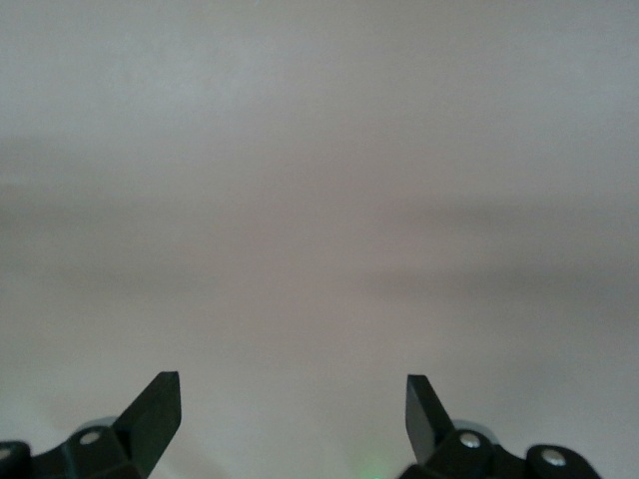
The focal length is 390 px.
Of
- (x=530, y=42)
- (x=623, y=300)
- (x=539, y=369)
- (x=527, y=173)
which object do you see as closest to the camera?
(x=530, y=42)

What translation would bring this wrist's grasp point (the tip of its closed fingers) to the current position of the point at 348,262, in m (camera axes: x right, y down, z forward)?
(0.047, -0.030, 0.358)

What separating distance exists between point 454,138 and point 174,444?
631 millimetres

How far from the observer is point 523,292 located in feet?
1.666

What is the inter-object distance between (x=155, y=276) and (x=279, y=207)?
21.0cm

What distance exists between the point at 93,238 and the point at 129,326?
0.142 metres

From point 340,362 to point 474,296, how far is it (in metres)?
0.210

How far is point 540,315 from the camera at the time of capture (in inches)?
20.28

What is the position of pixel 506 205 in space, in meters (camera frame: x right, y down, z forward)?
(0.228, -0.044, 0.474)

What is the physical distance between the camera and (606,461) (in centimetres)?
55.5

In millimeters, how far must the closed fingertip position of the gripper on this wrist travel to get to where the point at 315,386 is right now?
447

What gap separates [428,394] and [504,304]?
44.0 centimetres

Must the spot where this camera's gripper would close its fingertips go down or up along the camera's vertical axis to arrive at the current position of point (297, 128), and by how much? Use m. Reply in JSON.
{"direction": "up", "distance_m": 0.199}

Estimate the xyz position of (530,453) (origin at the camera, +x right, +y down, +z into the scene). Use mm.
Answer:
(54, 55, 99)

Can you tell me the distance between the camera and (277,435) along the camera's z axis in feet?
2.009

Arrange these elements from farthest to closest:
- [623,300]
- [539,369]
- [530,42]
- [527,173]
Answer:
[539,369] → [623,300] → [527,173] → [530,42]

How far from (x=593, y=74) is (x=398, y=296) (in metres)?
0.341

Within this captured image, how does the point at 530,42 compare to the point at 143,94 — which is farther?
the point at 143,94

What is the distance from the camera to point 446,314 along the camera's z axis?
1.727ft

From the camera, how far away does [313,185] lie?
49.6 centimetres

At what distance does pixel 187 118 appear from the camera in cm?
48.1

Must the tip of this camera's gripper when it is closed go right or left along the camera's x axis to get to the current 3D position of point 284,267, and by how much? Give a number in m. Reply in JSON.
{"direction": "left", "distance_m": 0.041}

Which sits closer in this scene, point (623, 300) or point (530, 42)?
point (530, 42)

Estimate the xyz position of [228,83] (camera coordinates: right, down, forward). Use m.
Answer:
(-0.114, -0.191, 0.465)

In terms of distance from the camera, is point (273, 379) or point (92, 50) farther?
point (273, 379)

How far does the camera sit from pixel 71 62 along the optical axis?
0.469m

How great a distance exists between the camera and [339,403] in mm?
586
